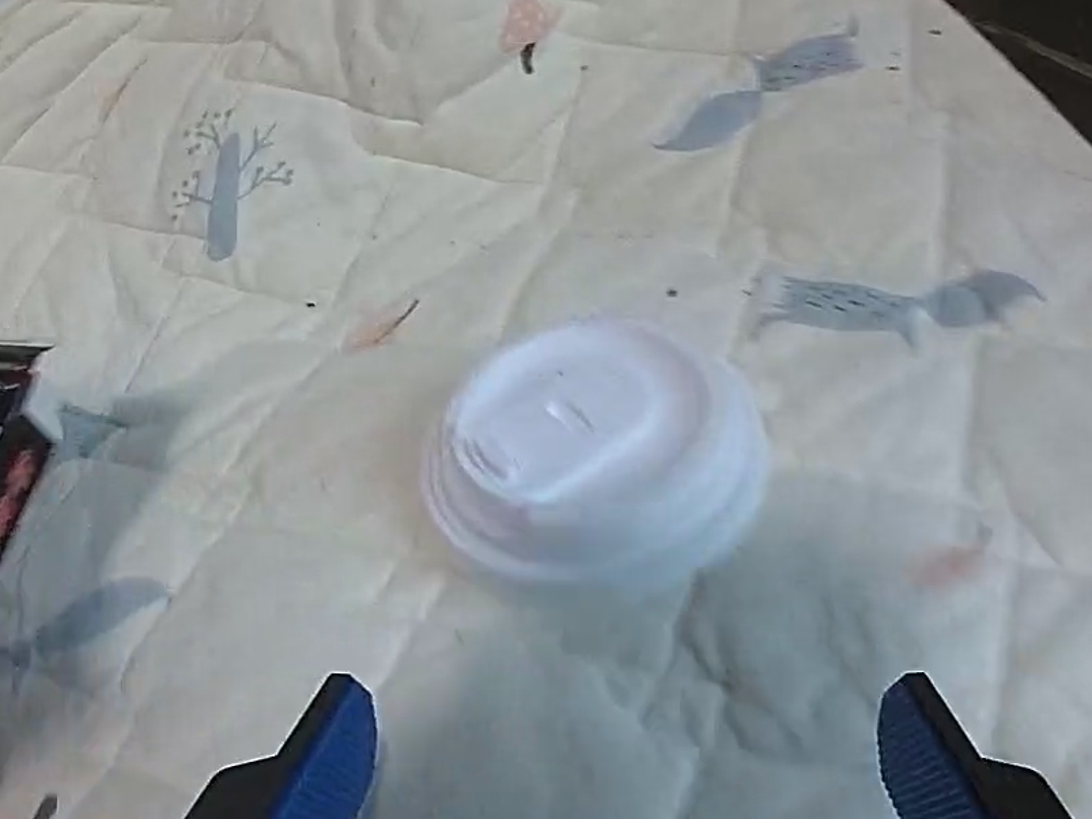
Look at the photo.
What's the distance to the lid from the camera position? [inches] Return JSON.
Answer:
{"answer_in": 8}
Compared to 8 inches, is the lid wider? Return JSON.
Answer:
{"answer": false}
